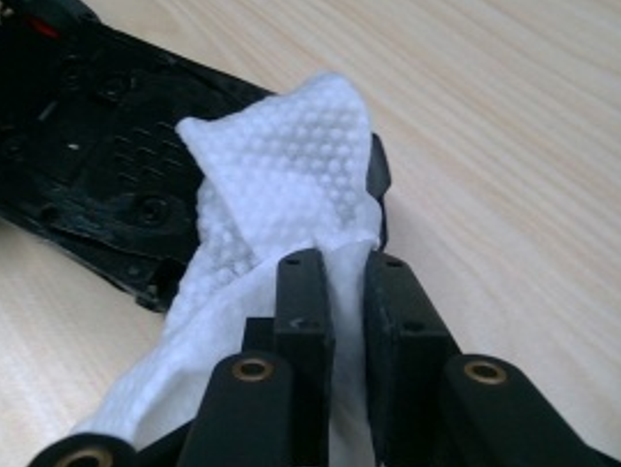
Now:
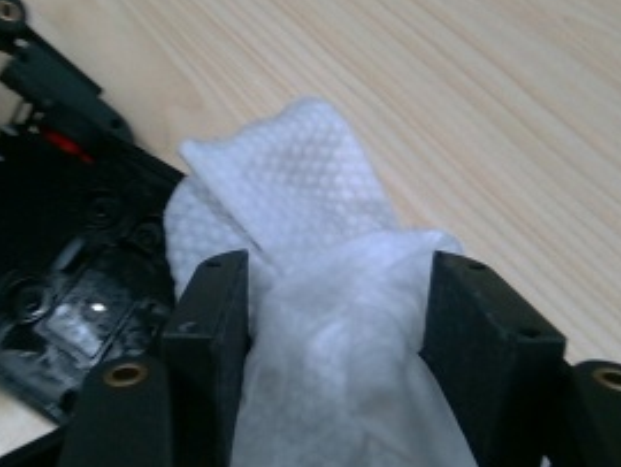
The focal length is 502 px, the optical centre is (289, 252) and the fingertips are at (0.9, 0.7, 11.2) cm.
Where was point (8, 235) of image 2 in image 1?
out of view
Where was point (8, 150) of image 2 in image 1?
out of view
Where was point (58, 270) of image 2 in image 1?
[37, 120]
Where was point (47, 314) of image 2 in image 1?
[28, 153]
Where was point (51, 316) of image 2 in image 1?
[32, 155]
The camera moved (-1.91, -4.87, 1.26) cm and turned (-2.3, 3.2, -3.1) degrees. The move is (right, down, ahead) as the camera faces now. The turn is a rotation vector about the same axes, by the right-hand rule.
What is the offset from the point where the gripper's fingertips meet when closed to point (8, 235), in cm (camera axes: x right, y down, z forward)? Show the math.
Same point in image 1: out of view, so can't triangulate
Estimated depth: about 11.7 cm
Right of the camera = (x - centre x) * depth / focal length = (8 - 289) * 11.7 / 502 = -6.5 cm
Down from the camera = (y - centre y) * depth / focal length = (235 - 252) * 11.7 / 502 = -0.4 cm
Offset = (right, down, depth) - fingertips = (-6.5, -0.4, 11.7) - (0.9, 0.7, 11.2) = (-7.4, -1.1, 0.5) cm
If I closed now, would that point be between the fingertips? no
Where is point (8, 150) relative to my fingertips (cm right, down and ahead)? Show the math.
Same point in image 1: out of view, so can't triangulate
Estimated depth: about 12.4 cm
Right of the camera = (x - centre x) * depth / focal length = (8 - 289) * 12.4 / 502 = -6.9 cm
Down from the camera = (y - centre y) * depth / focal length = (150 - 252) * 12.4 / 502 = -2.5 cm
Offset = (right, down, depth) - fingertips = (-6.9, -2.5, 12.4) - (0.9, 0.7, 11.2) = (-7.8, -3.2, 1.2) cm
If I closed now, would that point be between the fingertips? no
